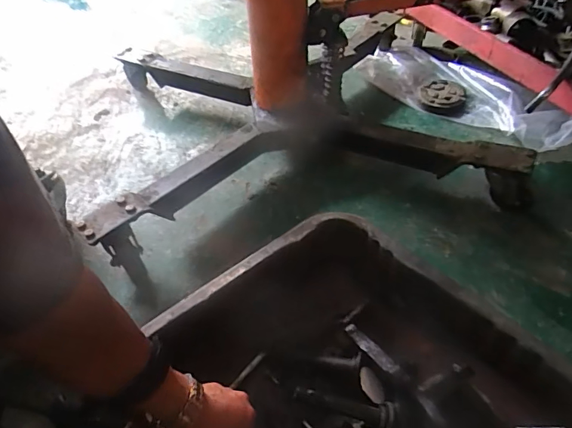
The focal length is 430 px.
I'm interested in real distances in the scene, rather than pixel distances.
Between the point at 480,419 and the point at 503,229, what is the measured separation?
0.351 metres

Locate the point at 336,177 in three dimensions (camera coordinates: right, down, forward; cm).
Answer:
(10.0, -7.1, 85.6)

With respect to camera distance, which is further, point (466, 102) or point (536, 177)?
point (466, 102)

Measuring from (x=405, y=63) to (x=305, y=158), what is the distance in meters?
0.503

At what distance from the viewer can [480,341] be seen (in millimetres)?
556

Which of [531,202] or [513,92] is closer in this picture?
[531,202]

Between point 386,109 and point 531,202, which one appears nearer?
point 531,202

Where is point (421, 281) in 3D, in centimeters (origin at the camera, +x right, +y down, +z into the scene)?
(18.8, 9.3, 59.7)

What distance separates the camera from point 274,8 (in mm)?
759

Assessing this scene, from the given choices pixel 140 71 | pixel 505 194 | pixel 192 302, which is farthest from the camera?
pixel 140 71

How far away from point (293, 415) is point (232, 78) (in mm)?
737

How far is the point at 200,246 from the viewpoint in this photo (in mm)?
789

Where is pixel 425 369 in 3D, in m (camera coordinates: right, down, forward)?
(0.195, 0.219, 0.606)

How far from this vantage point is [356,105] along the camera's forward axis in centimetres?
107.8

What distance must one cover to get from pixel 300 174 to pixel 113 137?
49.8 centimetres

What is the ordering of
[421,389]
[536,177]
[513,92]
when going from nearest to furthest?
1. [421,389]
2. [536,177]
3. [513,92]

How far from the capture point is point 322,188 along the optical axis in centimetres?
85.0

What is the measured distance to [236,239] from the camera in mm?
788

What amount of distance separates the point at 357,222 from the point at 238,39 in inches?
36.00

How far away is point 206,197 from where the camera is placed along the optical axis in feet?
2.887

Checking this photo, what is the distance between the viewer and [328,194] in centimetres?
84.2

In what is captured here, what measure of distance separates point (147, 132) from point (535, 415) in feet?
3.102

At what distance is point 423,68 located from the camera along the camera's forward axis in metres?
1.127
